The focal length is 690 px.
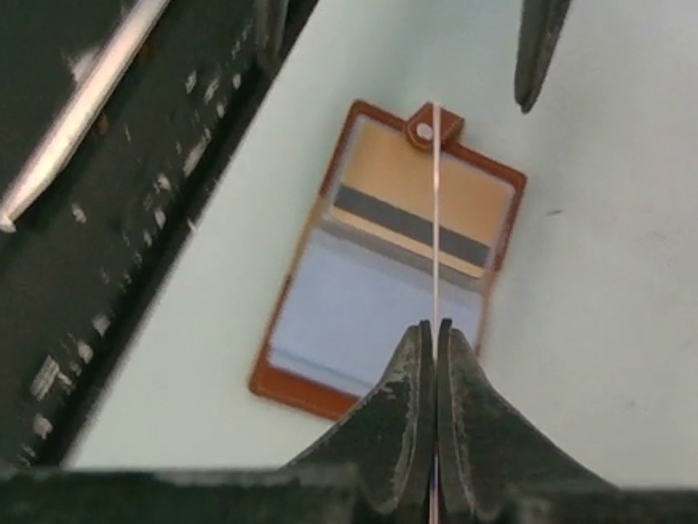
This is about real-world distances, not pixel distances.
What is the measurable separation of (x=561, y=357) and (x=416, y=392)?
0.281 meters

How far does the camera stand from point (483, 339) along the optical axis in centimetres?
35.4

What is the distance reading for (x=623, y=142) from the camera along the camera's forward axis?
15.99 inches

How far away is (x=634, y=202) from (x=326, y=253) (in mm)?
196

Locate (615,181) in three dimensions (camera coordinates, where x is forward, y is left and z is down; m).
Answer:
(0.398, -0.161, -0.049)

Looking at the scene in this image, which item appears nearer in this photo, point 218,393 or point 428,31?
point 218,393

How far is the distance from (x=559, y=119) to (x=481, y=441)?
0.351 m

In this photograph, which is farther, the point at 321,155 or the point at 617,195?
the point at 617,195

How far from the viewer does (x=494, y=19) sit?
40.4cm

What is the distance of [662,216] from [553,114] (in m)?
0.092

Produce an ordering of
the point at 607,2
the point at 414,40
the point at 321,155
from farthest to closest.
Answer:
1. the point at 607,2
2. the point at 414,40
3. the point at 321,155

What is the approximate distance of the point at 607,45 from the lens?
0.422 meters

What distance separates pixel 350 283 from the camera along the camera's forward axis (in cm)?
33.3

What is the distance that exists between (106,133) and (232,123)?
0.057 m

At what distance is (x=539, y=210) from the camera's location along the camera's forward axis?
38.0cm

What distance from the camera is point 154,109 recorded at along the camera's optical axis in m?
0.340

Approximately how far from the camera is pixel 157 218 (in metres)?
0.328

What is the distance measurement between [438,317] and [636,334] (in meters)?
0.126

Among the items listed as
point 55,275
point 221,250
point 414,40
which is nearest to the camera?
point 55,275

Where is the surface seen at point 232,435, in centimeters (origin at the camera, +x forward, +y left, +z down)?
(31.4, 5.0, 7.7)

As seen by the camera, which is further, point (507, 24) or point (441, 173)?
point (507, 24)

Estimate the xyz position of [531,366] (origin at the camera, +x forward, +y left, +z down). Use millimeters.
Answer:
(356, -97, 56)

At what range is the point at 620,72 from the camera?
0.419 m
